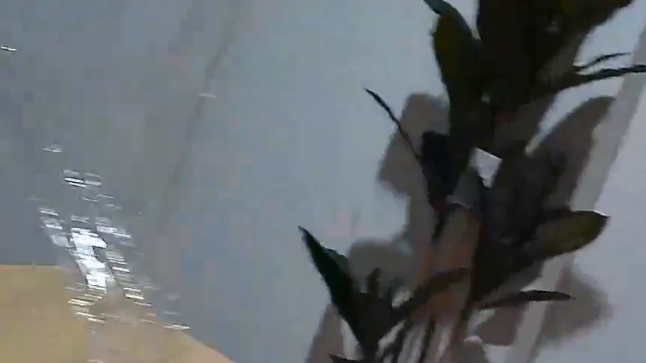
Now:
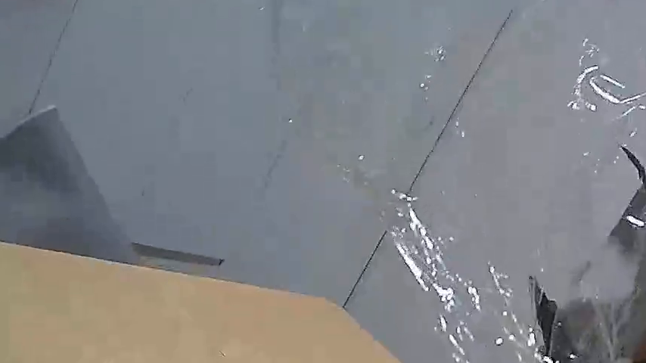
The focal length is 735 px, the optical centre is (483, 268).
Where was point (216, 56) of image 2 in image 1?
out of view
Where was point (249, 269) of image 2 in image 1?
hidden
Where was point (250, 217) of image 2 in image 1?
[16, 227]
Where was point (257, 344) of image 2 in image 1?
out of view
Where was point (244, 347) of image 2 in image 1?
out of view
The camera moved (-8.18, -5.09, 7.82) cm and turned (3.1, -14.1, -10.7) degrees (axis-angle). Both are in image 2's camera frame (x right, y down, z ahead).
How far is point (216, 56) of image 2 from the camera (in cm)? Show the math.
Match in image 1: out of view, so can't triangulate
Depth ≈ 215.3 cm
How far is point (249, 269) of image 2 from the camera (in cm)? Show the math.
Match in image 1: hidden, so can't triangulate
Depth ≈ 253.7 cm
